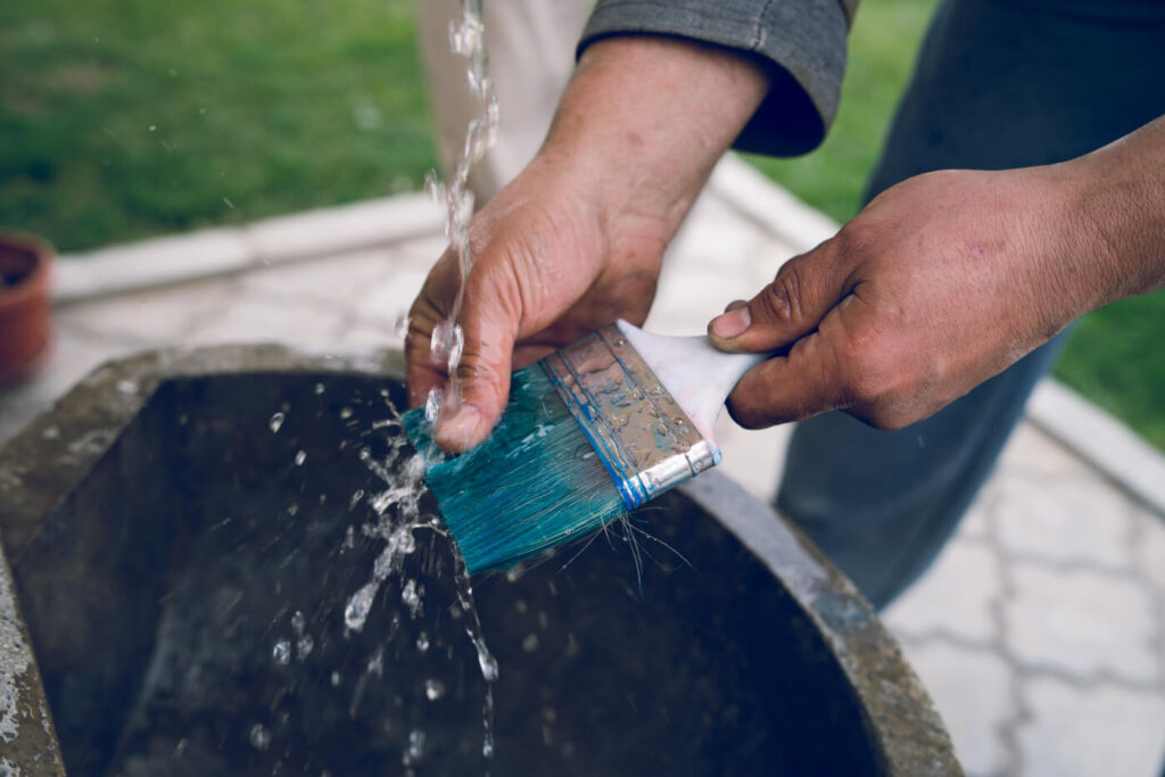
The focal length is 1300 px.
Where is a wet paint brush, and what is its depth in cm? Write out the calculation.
Location: (583, 443)
Opposite edges: (446, 520), (765, 355)
Size in the image = √((765 − 446)² + (520 − 355)²) = 359 px
Physical size ≈ 15.0 cm
Depth = focal length × physical size ÷ size in the image = 1300 × 15.0 ÷ 359 = 54.3 cm
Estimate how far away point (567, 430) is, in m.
0.55
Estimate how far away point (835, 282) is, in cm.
55.1
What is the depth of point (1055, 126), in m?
0.71
